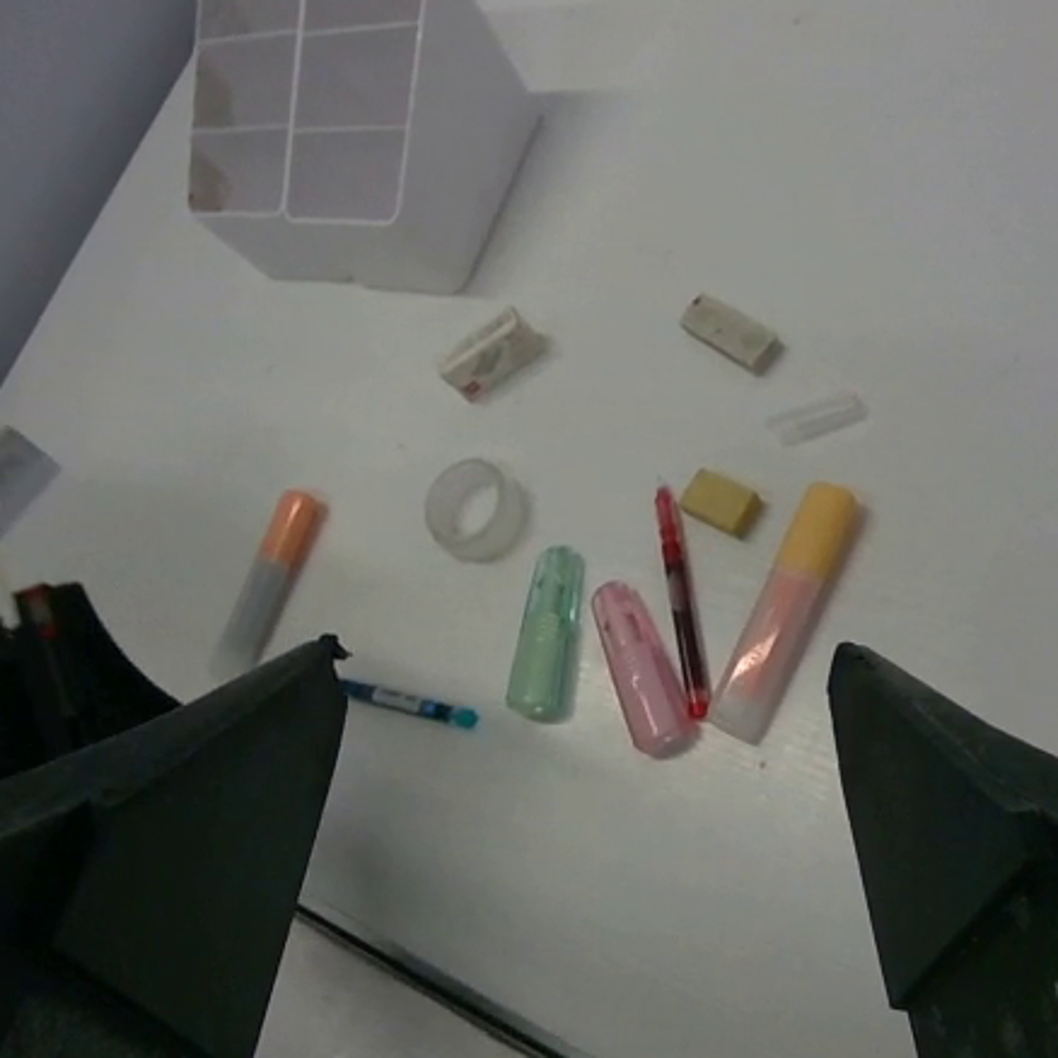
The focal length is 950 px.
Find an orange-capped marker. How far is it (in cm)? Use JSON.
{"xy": [269, 573], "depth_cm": 54.1}
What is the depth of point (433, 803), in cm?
45.8
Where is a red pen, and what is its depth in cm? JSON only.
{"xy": [682, 597], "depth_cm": 43.7}
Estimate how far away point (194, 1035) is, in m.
0.098
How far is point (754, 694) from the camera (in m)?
0.402
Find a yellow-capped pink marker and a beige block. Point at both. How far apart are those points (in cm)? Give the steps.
Yellow-capped pink marker: pixel (786, 607), depth ≈ 40.6 cm
Beige block: pixel (723, 503), depth ≈ 44.0 cm
Difference across the image ≈ 5.1 cm
Depth difference = 44.0 - 40.6 = 3.4 cm
Total distance = √(difference across the image² + depth difference²) = √(5.1² + 3.4²) = 6.1 cm
